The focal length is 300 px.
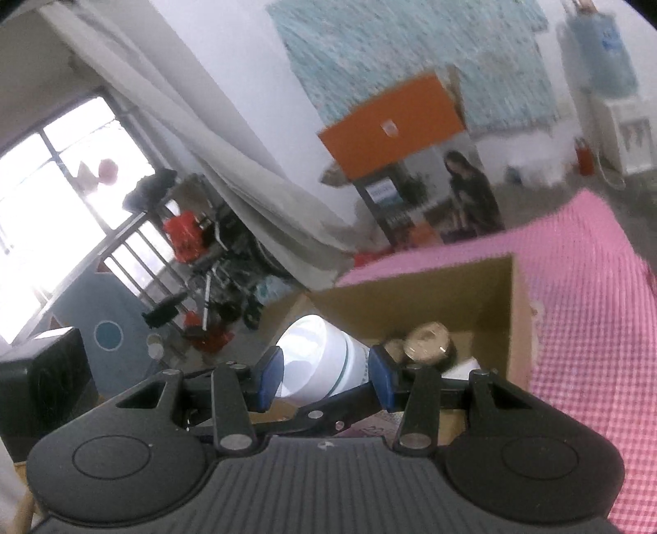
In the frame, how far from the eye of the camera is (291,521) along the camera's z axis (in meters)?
0.036

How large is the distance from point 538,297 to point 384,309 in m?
0.211

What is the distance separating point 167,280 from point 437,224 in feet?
6.632

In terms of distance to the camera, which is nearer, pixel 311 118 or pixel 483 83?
pixel 483 83

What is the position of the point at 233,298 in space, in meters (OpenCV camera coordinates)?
(-0.587, 0.118, 1.872)

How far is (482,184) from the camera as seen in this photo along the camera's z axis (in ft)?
2.864

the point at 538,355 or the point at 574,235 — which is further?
the point at 574,235

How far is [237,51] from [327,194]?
87.9cm

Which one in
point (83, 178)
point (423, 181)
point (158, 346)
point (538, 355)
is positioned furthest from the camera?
point (158, 346)

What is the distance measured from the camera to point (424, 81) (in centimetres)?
70.2

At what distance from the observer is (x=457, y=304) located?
33.7cm

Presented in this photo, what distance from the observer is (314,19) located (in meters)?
1.149

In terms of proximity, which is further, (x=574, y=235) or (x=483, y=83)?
(x=483, y=83)

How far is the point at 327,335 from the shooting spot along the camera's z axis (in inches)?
5.42

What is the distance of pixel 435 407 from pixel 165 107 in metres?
1.376

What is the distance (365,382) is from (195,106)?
1.427 meters

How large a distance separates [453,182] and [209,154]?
3.084 ft

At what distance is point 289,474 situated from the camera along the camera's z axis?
0.154 ft

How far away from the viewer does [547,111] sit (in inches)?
40.06

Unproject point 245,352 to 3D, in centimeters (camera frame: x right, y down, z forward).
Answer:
(-45.7, 40.8, 165.4)

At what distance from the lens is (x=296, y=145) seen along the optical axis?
1.375 meters

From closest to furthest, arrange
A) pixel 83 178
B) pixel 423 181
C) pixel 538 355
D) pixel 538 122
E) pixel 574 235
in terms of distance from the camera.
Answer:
pixel 538 355, pixel 574 235, pixel 423 181, pixel 538 122, pixel 83 178

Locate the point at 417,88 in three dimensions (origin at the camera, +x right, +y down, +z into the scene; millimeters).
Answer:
(259, -548, 725)
